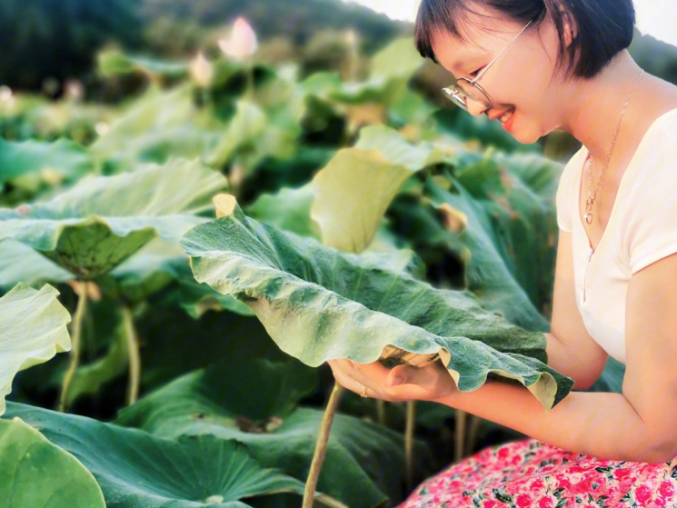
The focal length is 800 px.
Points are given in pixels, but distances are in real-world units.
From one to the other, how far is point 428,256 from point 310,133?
30.7 inches

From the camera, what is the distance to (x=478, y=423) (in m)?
1.49

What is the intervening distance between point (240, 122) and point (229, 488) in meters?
1.18

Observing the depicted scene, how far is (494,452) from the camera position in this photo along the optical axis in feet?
3.43

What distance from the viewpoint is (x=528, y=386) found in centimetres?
68

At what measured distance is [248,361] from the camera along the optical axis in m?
1.36

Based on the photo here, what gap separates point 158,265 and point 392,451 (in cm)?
51

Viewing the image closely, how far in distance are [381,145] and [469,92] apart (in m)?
0.80

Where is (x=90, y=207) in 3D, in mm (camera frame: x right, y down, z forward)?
(-408, -76, 1320)

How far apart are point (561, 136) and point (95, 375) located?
1.52 meters

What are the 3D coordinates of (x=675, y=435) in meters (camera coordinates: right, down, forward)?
(0.31, 0.17, 0.73)

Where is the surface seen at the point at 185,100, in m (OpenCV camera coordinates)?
(-0.51, -0.51, 2.68)

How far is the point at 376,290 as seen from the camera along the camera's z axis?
3.08ft

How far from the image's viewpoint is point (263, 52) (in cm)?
585

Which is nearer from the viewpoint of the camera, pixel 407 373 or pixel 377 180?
pixel 407 373

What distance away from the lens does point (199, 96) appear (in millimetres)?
2790

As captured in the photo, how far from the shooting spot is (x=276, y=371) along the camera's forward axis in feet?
4.49

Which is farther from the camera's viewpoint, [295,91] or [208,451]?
[295,91]

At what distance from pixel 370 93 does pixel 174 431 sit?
125cm

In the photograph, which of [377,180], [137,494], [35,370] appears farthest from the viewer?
[35,370]

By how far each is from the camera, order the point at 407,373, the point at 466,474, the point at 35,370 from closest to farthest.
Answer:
the point at 407,373
the point at 466,474
the point at 35,370

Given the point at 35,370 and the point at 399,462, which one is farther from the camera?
the point at 35,370

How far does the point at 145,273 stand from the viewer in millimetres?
1375
